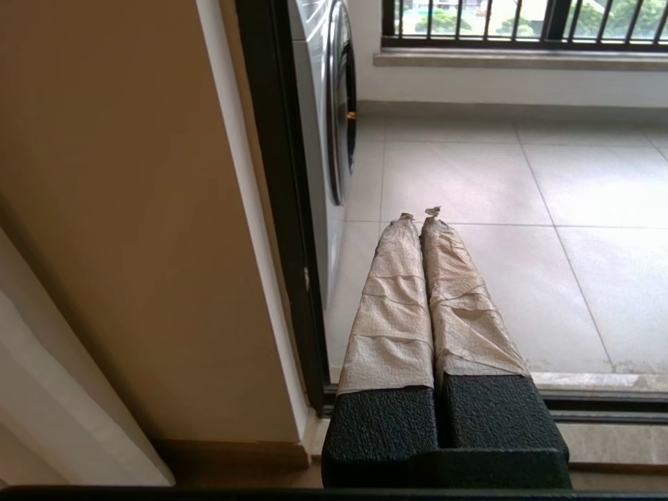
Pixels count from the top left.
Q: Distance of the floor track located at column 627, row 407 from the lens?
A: 38.4 inches
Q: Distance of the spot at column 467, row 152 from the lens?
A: 79.1 inches
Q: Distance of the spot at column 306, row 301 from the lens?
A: 29.9 inches
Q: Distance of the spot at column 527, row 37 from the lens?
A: 84.8 inches
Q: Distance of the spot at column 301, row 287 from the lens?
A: 29.1 inches
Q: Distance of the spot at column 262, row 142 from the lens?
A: 22.3 inches
